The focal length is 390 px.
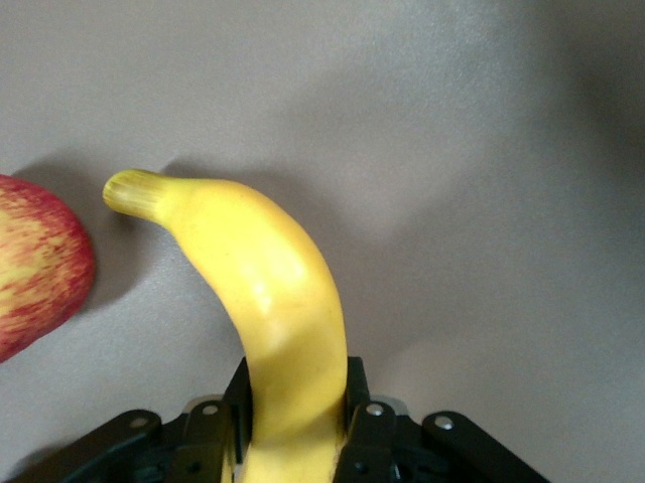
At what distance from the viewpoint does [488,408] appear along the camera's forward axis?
191 mm

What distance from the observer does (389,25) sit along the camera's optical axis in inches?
6.31

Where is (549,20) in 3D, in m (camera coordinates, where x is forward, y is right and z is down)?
(0.160, 0.093, -0.093)

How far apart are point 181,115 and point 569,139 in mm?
168

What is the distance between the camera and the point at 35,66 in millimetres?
161

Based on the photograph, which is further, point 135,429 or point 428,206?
point 428,206

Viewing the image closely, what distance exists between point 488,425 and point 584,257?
9.3 centimetres

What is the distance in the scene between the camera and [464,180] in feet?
0.563

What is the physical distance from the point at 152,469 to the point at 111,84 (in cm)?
14.8

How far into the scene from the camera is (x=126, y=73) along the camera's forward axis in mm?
162

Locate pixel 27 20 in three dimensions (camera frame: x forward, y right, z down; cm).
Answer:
(15.8, -12.1, -9.2)

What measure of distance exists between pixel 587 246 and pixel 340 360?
0.419ft

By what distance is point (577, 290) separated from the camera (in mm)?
181

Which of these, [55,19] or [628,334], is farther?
[628,334]

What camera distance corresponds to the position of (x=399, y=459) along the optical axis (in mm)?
106

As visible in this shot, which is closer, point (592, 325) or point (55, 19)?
point (55, 19)

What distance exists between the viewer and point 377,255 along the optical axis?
0.177 metres

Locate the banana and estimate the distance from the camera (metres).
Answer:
(273,292), 0.130 metres
